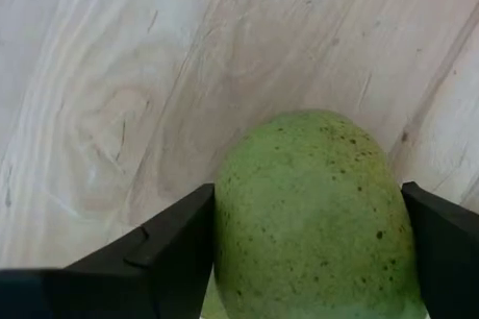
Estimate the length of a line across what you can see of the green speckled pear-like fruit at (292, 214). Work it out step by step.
Physical span ≈ 5.2 cm
Opposite edges: (215, 214), (407, 214)
Apparent span = 407 − 215 = 192 px
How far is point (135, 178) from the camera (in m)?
0.129
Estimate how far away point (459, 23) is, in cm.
12.8
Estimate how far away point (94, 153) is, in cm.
12.4
